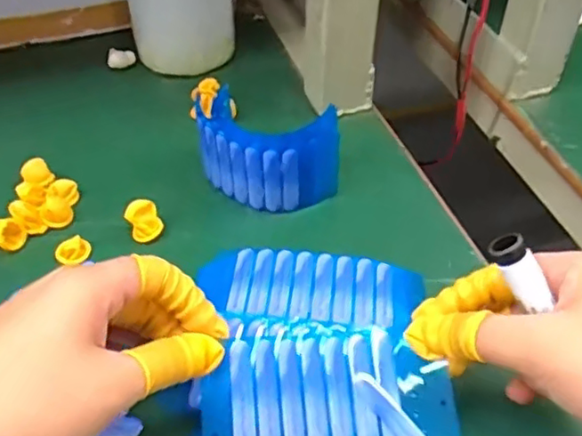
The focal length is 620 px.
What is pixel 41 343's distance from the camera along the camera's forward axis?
0.760 feet

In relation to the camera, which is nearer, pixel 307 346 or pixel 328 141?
pixel 307 346

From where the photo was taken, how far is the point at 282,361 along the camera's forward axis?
0.296 metres

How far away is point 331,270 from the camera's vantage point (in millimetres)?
362

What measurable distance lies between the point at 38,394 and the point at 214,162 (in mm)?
215

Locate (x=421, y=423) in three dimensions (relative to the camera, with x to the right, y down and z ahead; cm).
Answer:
(5.9, 9.3, 28.3)

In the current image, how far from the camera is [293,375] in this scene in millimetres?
295

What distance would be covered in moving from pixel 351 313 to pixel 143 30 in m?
0.324

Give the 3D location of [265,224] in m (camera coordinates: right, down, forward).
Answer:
(-0.020, 0.005, 0.484)

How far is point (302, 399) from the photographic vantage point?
29.3cm

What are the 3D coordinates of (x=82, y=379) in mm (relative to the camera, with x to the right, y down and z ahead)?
(-78, 61, 233)

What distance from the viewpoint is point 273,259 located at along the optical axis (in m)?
0.370

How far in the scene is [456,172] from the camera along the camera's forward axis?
586mm

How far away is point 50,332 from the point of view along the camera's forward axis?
234mm

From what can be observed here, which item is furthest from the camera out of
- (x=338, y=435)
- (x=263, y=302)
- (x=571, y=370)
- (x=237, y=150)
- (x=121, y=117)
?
(x=121, y=117)

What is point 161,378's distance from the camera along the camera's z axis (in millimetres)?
256

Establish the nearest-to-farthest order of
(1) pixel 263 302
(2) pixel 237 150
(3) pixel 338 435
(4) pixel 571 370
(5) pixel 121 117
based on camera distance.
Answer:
(4) pixel 571 370 < (3) pixel 338 435 < (1) pixel 263 302 < (2) pixel 237 150 < (5) pixel 121 117

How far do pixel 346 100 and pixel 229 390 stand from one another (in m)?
0.266

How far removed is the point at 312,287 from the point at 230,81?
24.2 cm

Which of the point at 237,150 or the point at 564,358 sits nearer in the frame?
the point at 564,358

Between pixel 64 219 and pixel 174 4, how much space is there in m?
0.216

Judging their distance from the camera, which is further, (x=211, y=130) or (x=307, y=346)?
(x=211, y=130)
